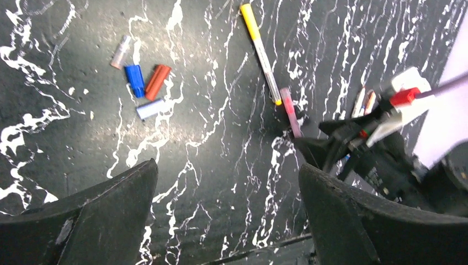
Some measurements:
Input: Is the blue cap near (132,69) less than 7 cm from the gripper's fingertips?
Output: nope
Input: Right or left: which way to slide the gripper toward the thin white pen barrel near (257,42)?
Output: From what I can see, right.
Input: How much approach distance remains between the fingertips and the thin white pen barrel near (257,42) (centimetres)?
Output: 20.1 cm along the approach axis.
